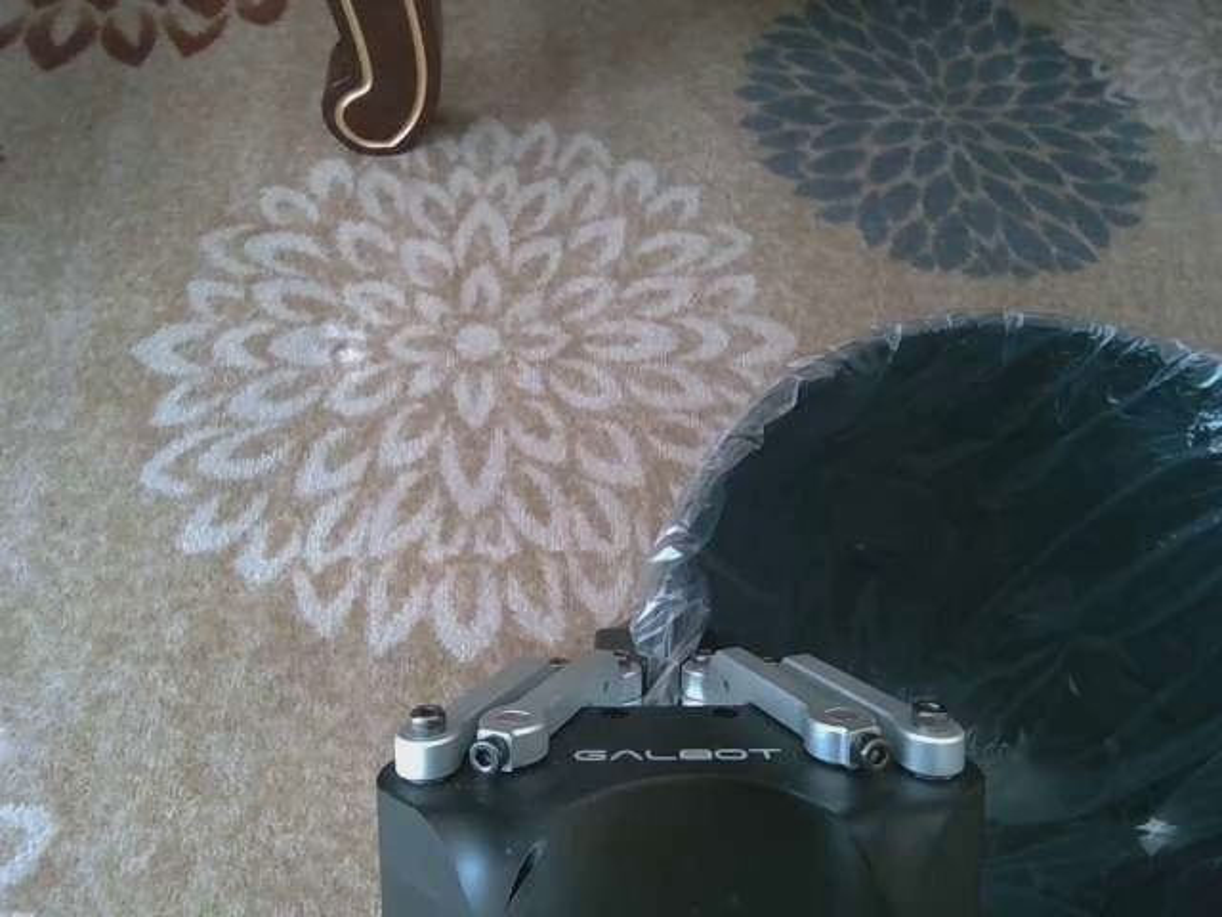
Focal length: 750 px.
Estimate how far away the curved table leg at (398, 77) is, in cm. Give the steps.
Physical size ≈ 8.7 cm
Opposite edges: (329, 77), (440, 77)
Size in the image = 440 - 329 = 111 px
Depth = focal length × physical size / size in the image = 750 × 8.7 / 111 = 58.8 cm
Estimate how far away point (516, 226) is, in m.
0.584
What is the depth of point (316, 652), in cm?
43.5
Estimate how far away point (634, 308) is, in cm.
55.8
